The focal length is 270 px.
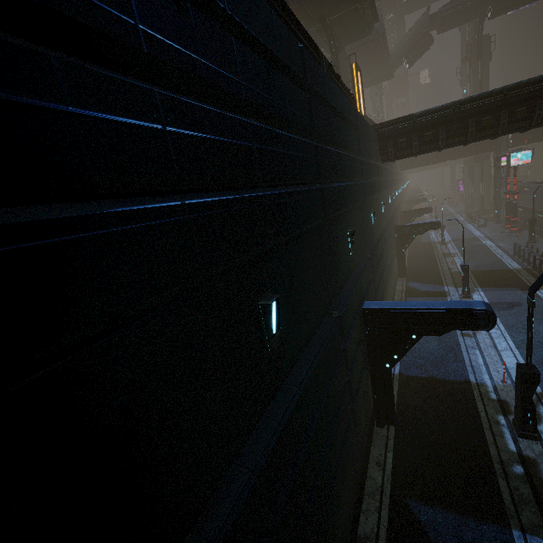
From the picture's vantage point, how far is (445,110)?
50.9ft

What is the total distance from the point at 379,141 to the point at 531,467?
16.2 m

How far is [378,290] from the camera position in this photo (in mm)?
13344

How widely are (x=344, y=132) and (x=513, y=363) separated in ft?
41.5

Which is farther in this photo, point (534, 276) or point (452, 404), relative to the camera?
point (534, 276)

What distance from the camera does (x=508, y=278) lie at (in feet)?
68.5

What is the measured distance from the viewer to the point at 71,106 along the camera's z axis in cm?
168

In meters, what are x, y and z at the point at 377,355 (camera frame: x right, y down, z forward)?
(3.71, 2.91, 9.45)

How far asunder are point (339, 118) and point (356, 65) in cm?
1737

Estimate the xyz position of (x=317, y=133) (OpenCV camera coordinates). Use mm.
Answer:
(1047, -3122, 6148)

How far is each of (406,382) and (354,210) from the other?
8.22 metres

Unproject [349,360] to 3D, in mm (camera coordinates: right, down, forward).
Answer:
(2157, 2436, 7461)

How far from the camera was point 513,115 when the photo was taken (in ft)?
44.9

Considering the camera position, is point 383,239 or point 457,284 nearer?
point 383,239

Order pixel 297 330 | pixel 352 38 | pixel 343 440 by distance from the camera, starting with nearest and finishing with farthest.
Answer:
1. pixel 297 330
2. pixel 343 440
3. pixel 352 38

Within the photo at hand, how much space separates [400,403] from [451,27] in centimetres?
5596

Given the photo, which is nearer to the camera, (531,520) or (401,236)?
(531,520)

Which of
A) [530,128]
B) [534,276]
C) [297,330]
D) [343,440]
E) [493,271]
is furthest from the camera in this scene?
[493,271]

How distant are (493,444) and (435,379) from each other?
3367 millimetres

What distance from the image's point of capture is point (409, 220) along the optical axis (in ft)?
113

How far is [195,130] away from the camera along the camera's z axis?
8.64 ft

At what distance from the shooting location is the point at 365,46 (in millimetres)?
35188

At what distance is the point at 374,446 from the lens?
963 centimetres
